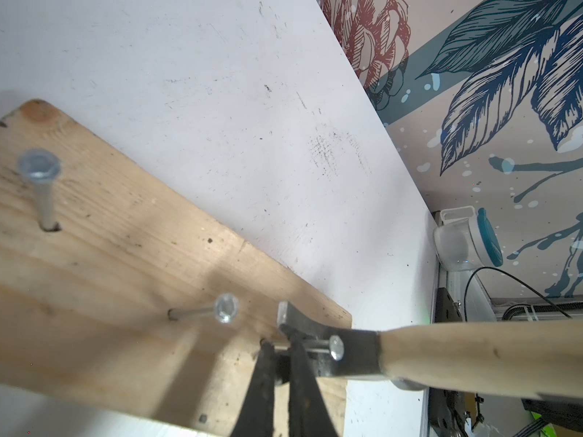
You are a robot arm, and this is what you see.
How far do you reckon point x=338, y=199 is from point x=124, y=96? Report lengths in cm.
21.9 cm

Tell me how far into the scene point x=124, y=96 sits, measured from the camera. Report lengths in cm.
14.8 cm

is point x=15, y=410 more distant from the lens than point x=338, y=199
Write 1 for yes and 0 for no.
0

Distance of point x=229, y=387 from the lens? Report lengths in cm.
10.5 cm

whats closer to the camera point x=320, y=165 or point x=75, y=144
point x=75, y=144

